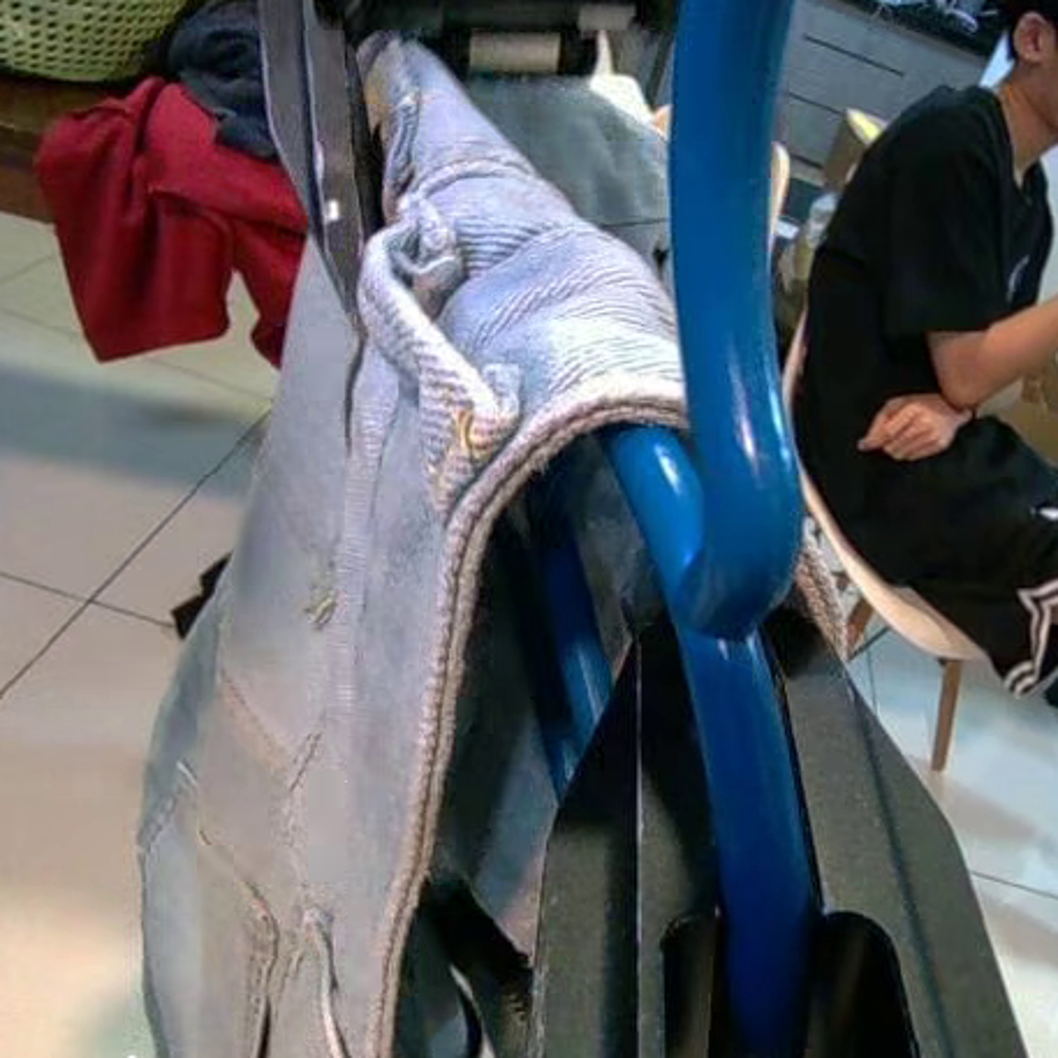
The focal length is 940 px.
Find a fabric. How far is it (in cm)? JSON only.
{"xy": [165, 211], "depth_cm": 72.9}
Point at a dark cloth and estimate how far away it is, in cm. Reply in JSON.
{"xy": [936, 244], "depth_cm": 101.2}
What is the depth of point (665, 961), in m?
0.06
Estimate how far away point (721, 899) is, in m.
0.07
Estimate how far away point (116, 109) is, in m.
0.72
